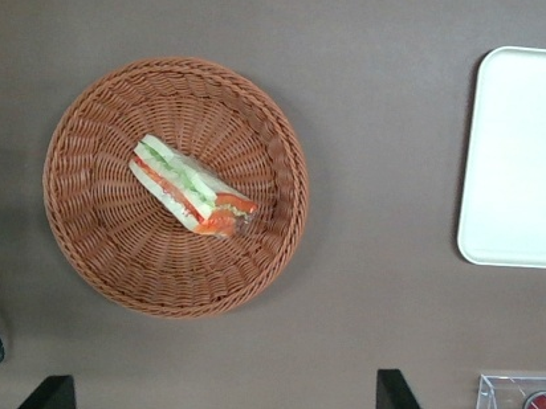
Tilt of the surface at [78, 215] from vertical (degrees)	42
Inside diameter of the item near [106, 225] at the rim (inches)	10.8
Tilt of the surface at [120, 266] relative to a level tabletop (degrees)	39
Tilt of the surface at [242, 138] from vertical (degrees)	82
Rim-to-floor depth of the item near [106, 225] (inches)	2.0
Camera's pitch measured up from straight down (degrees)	8
